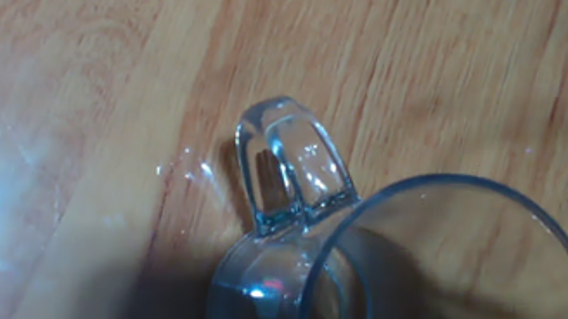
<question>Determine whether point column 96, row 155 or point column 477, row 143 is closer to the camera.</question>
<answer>point column 96, row 155</answer>
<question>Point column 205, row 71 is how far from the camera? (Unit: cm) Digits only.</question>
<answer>33.5</answer>
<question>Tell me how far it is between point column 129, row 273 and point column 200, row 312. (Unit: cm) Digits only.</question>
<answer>3.4</answer>
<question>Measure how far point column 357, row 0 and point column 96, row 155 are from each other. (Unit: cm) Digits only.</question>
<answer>14.0</answer>
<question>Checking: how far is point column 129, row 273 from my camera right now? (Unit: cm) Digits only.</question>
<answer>31.3</answer>
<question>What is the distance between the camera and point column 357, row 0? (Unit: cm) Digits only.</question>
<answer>36.5</answer>
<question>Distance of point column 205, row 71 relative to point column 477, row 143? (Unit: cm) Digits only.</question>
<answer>13.4</answer>
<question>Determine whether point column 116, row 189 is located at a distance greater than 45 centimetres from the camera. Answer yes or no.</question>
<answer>no</answer>
